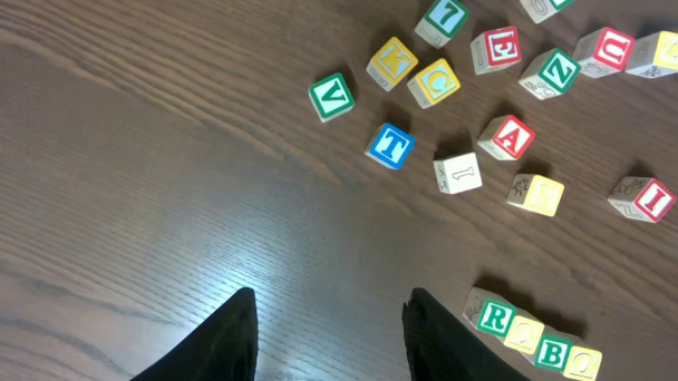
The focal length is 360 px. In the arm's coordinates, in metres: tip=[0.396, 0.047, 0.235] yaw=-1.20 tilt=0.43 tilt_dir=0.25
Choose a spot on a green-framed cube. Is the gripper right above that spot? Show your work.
Green-framed cube: at (329, 93)
Going straight down, the gripper lands at: (311, 210)
Offset right in the image: about 0.013 m
Offset up in the image: about 0.101 m
Image right, in the arm's axes = (cos(yaw), sin(yaw)) = (cos(-1.20), sin(-1.20)) = (0.362, -0.932)
Image up, in the arm's axes = (-sin(yaw), cos(yaw)) = (0.932, 0.362)
Move = offset right * image right + offset up * image up = 0.013 * (0.362, -0.932) + 0.101 * (0.932, 0.362) = (0.099, 0.024) m
Target = tip + move = (0.396, 0.047) + (0.099, 0.024) = (0.495, 0.071) m
Length of the move = sqrt(0.099^2 + 0.024^2) = 0.102 m
Lined up (within 0.02 m)? 0.102 >= 0.02, so no
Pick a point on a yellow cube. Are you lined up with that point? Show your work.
Yellow cube: at (433, 85)
Going straight down, the gripper lands at: (311, 210)
Offset right in the image: about 0.100 m
Offset up in the image: about 0.110 m
Image right, in the arm's axes = (cos(yaw), sin(yaw)) = (cos(-1.20), sin(-1.20)) = (0.362, -0.932)
Image up, in the arm's axes = (-sin(yaw), cos(yaw)) = (0.932, 0.362)
Move = offset right * image right + offset up * image up = 0.100 * (0.362, -0.932) + 0.110 * (0.932, 0.362) = (0.139, -0.053) m
Target = tip + move = (0.396, 0.047) + (0.139, -0.053) = (0.535, -0.006) m
Length of the move = sqrt(0.139^2 + (-0.053)^2) = 0.149 m
Lined up (within 0.02 m)? 0.149 >= 0.02, so no
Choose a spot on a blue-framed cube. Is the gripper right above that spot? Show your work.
Blue-framed cube: at (390, 145)
Going straight down, the gripper lands at: (311, 210)
Offset right in the image: about 0.065 m
Offset up in the image: about 0.059 m
Image right, in the arm's axes = (cos(yaw), sin(yaw)) = (cos(-1.20), sin(-1.20)) = (0.362, -0.932)
Image up, in the arm's axes = (-sin(yaw), cos(yaw)) = (0.932, 0.362)
Move = offset right * image right + offset up * image up = 0.065 * (0.362, -0.932) + 0.059 * (0.932, 0.362) = (0.079, -0.039) m
Target = tip + move = (0.396, 0.047) + (0.079, -0.039) = (0.475, 0.008) m
Length of the move = sqrt(0.079^2 + (-0.039)^2) = 0.088 m
Lined up (within 0.02 m)? 0.088 >= 0.02, so no
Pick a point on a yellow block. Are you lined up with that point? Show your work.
Yellow block: at (544, 193)
Going straight down, the gripper lands at: (311, 210)
Offset right in the image: about 0.201 m
Offset up in the image: about 0.021 m
Image right, in the arm's axes = (cos(yaw), sin(yaw)) = (cos(-1.20), sin(-1.20)) = (0.362, -0.932)
Image up, in the arm's axes = (-sin(yaw), cos(yaw)) = (0.932, 0.362)
Move = offset right * image right + offset up * image up = 0.201 * (0.362, -0.932) + 0.021 * (0.932, 0.362) = (0.092, -0.180) m
Target = tip + move = (0.396, 0.047) + (0.092, -0.180) = (0.488, -0.133) m
Length of the move = sqrt(0.092^2 + (-0.180)^2) = 0.202 m
Lined up (within 0.02 m)? 0.202 >= 0.02, so no
